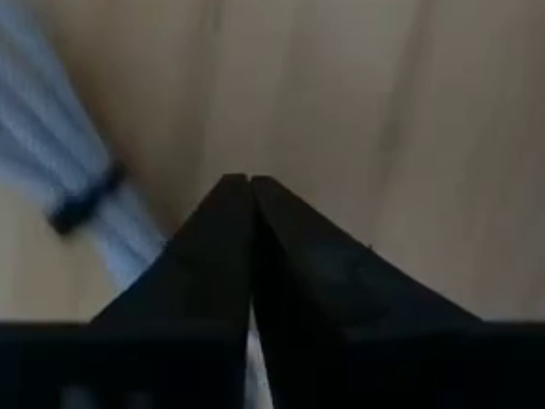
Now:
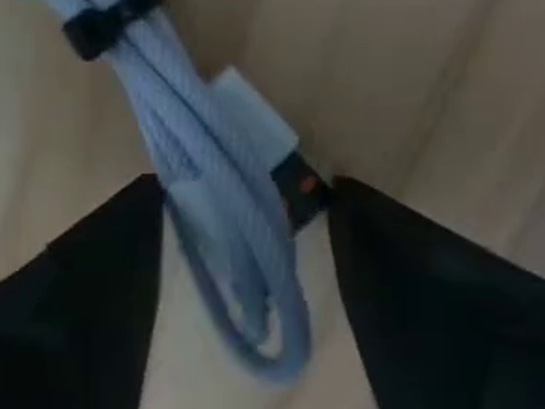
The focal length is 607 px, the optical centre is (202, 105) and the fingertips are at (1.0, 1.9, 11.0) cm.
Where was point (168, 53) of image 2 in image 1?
[134, 225]
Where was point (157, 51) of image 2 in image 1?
[125, 225]
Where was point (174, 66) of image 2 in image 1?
[139, 236]
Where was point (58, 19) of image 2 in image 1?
[37, 202]
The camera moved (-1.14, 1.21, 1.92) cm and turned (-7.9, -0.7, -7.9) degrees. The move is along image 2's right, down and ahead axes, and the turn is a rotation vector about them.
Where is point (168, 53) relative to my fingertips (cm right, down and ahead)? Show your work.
Match in image 1: (134, 225)
Lens distortion: small
Corrected for the turn = (134, 225) rotated by (7.9, 0.7, 7.9) degrees = (133, 130)
Parallax in y = 130 - 53 = 77 px
Pixels from centre = 130 - 105 = 25 px
Depth = (focal length · move down - pixels from centre · move ahead) / parallax = (607 · 1.21 - 25 · 1.92) / 77 = (734.47 - 48) / 77 = 686.47 / 77 = 8.9 cm
Right of the camera = (x - centre x) · depth / focal length = (168 - 202) · 8.9 / 607 = -0.5 cm
Down from the camera = (y - centre y) · depth / focal length = (53 - 105) · 8.9 / 607 = -0.8 cm
From the fingertips = (right, down, depth) - fingertips = (-0.5, -0.8, 8.9) - (1.0, 1.9, 11.0) = (-1.5, -2.7, -2.1) cm
Would the fingertips close on that exact spot? no
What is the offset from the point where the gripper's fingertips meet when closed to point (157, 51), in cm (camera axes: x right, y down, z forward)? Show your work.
Match in image 1: (125, 225)
Lens distortion: small
Corrected for the turn = (125, 225) rotated by (7.9, 0.7, 7.9) degrees = (124, 129)
Parallax in y = 129 - 51 = 78 px
Pixels from centre = 129 - 105 = 24 px
Depth = (focal length · move down - pixels from centre · move ahead) / parallax = (607 · 1.21 - 24 · 1.92) / 78 = (734.47 - 46.08) / 78 = 688.39 / 78 = 8.8 cm
Right of the camera = (x - centre x) · depth / focal length = (157 - 202) · 8.8 / 607 = -0.7 cm
Down from the camera = (y - centre y) · depth / focal length = (51 - 105) · 8.8 / 607 = -0.8 cm
From the fingertips = (right, down, depth) - fingertips = (-0.7, -0.8, 8.8) - (1.0, 1.9, 11.0) = (-1.7, -2.7, -2.2) cm
Would the fingertips close on that exact spot? no
